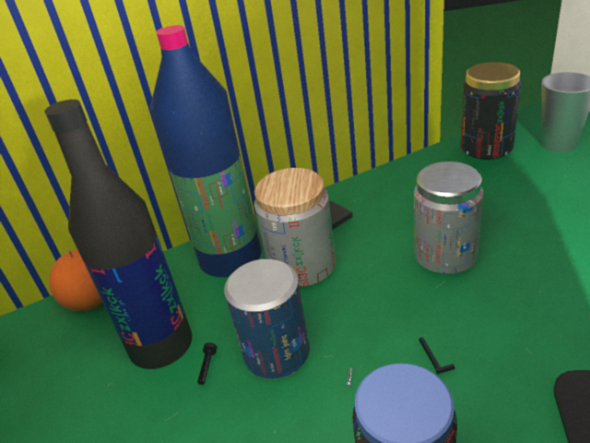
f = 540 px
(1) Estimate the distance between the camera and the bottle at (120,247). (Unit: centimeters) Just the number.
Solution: 51.1
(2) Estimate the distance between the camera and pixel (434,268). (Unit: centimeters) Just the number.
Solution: 66.3
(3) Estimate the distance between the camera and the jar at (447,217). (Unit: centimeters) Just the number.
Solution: 61.2
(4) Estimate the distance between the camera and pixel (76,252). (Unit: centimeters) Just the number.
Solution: 68.3
